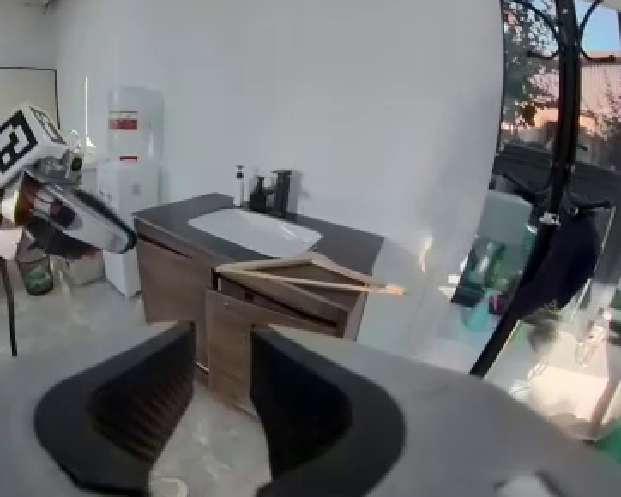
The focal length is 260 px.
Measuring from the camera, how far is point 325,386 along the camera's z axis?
7.8cm

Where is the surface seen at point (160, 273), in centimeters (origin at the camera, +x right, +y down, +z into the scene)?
(-49.8, 10.3, 79.0)

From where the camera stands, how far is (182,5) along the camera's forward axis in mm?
827

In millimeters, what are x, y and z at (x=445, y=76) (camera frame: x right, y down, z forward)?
(450, -490, 700)

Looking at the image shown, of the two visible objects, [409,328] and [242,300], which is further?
[409,328]

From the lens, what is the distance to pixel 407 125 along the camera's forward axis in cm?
79.6

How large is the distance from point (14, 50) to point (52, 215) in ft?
11.36

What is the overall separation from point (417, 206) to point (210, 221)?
0.71m

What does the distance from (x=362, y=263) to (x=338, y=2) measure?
2.845ft

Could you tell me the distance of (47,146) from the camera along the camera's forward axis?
0.15 metres

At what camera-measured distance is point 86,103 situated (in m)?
1.34

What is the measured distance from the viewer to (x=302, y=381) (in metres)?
0.09

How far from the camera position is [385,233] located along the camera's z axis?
95.1 cm

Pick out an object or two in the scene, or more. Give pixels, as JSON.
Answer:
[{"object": "wooden clothes hanger", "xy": [311, 271]}]

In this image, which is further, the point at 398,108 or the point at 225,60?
the point at 225,60

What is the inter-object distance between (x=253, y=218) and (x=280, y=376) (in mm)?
926

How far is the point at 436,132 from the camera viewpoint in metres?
0.78

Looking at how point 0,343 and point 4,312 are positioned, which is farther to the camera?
point 4,312
